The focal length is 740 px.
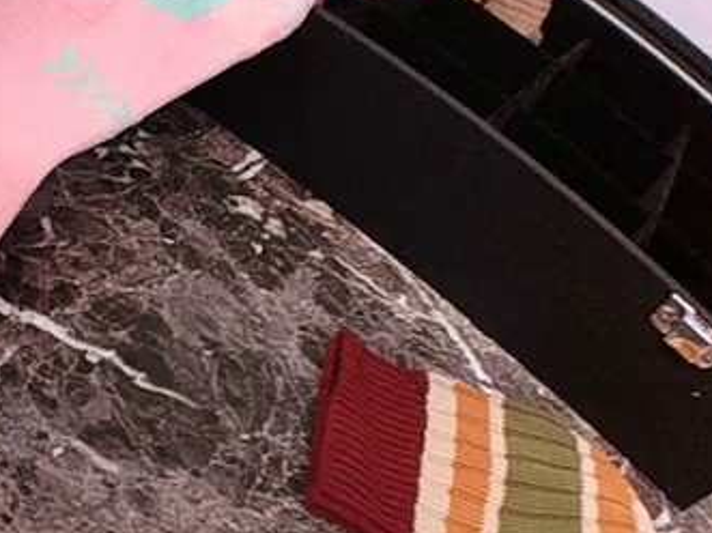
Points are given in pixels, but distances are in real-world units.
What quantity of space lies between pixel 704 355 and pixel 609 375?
43 mm

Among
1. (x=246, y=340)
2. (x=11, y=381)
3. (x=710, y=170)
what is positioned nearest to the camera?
(x=11, y=381)

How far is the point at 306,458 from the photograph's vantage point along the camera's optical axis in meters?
0.233

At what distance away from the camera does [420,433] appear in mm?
252

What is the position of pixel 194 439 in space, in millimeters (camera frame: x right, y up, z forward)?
(-50, -54, 221)

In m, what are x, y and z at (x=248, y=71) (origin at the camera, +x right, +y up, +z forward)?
(-0.044, 0.084, 0.307)

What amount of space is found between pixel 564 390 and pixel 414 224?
0.308 ft

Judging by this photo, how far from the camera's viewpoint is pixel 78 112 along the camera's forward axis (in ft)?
0.715

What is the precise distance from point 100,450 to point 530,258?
17.3cm

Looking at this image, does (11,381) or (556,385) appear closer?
(11,381)

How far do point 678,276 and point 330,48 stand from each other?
0.199 meters

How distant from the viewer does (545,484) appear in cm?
25.6

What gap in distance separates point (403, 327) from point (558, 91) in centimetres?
18.9

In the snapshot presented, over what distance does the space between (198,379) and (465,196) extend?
12.3cm

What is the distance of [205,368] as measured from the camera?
24.0cm

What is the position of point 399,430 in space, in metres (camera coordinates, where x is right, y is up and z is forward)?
(0.015, -0.056, 0.249)

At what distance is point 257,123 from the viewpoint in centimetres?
31.8

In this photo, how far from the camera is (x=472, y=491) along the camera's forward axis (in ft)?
0.804

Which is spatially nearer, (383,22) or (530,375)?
(530,375)

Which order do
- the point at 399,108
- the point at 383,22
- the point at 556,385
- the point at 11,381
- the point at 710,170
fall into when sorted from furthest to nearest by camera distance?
the point at 710,170, the point at 383,22, the point at 556,385, the point at 399,108, the point at 11,381

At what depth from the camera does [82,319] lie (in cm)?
23.1

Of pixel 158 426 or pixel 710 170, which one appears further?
pixel 710 170

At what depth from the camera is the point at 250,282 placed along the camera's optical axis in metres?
0.273
